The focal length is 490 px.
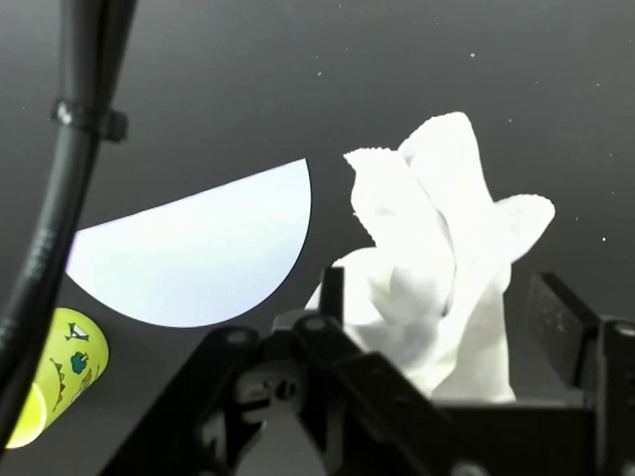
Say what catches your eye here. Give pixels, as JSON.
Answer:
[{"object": "cloth", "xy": [415, 270]}]

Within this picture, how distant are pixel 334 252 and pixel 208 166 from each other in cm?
13.4

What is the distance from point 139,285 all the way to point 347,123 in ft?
0.815

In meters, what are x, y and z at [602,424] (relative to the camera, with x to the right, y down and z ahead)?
(0.048, 0.031, 0.079)

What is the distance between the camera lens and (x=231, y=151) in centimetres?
42.5

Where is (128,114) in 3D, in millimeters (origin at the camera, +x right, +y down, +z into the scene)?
(-160, -106, 428)

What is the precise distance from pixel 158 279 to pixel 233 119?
6.60 inches

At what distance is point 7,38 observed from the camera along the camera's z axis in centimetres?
42.0

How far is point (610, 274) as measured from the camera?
411 mm

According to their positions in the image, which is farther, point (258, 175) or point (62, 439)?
point (62, 439)

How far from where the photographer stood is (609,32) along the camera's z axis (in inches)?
14.13

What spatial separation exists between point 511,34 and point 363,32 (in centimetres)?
11.5

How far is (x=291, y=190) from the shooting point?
1.401 feet

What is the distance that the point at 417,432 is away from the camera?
77mm

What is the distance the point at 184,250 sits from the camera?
1.497 feet

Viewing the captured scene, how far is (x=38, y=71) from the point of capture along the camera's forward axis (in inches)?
16.71

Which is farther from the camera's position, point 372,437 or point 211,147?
point 211,147

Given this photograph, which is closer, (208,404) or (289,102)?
(208,404)
